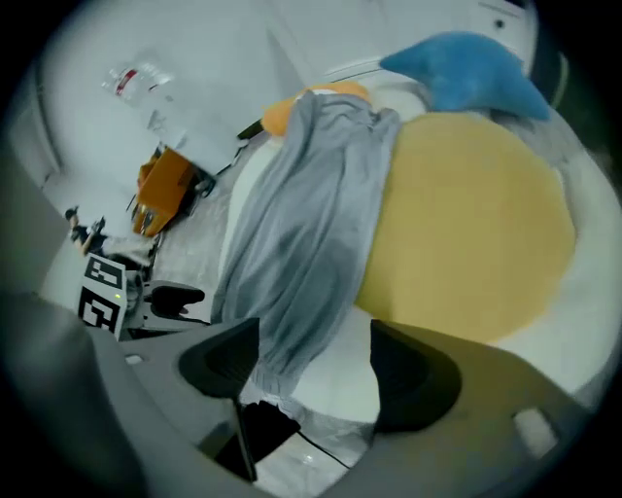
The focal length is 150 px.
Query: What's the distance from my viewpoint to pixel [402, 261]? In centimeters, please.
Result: About 13.3cm.
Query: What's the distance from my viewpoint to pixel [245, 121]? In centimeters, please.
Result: About 85.2cm.
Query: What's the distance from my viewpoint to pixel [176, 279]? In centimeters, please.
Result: About 96.0cm.
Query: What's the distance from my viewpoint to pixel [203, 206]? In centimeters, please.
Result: About 103.2cm.
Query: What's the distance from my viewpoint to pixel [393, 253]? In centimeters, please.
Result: About 13.9cm.
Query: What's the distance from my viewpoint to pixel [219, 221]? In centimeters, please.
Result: About 82.3cm.
